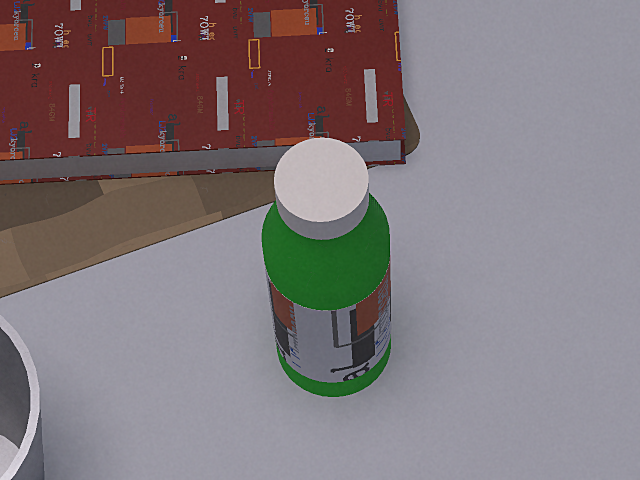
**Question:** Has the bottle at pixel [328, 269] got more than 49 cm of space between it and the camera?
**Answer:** yes

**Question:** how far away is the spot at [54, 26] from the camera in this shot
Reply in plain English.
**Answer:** 81.8 cm, roughly.

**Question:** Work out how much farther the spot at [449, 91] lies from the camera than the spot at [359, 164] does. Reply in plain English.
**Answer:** That's about 16.5 cm.

